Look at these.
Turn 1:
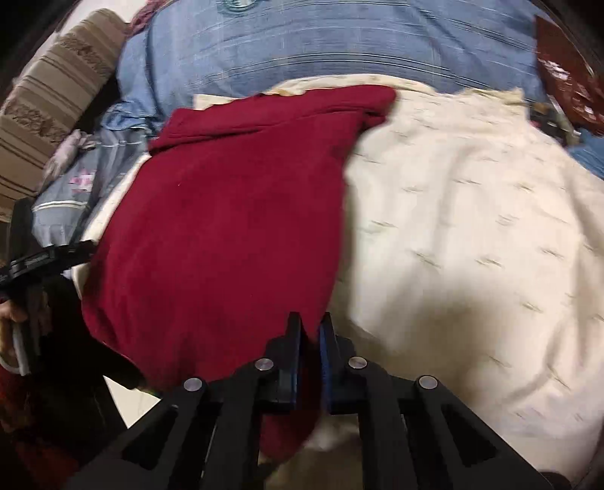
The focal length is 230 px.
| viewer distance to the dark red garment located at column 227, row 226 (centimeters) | 16.0 |
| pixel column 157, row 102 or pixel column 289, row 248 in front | pixel column 289, row 248 |
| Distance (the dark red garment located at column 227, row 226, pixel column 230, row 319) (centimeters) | 6.8 |
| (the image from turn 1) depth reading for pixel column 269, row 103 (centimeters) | 27.4 |
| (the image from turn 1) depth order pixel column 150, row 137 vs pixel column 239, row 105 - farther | pixel column 150, row 137 |
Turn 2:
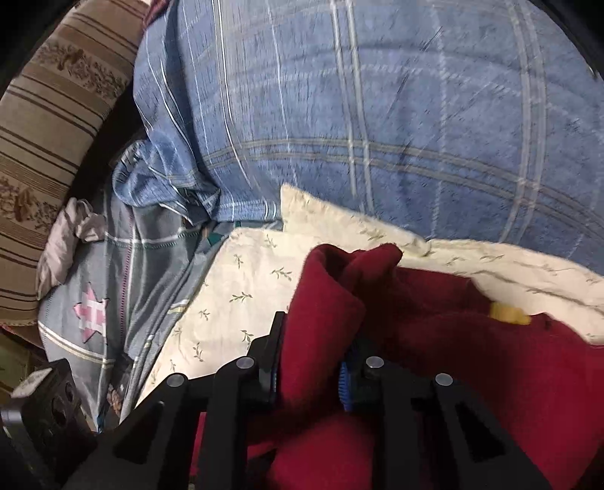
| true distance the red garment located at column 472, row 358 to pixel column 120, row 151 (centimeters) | 59.3 |
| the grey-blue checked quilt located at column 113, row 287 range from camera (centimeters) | 27.0 |
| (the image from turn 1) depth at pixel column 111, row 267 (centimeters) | 17.0 |
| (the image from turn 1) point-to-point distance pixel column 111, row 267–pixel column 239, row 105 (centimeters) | 29.1 |
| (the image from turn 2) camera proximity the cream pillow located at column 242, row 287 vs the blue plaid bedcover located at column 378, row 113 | blue plaid bedcover |
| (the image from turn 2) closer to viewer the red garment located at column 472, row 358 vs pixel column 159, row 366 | red garment located at column 472, row 358 |
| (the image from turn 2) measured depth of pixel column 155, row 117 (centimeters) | 30.2 |
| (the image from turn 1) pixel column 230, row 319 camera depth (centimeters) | 12.6 |
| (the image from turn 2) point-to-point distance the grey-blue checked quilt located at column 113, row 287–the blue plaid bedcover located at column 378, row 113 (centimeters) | 41.1 |
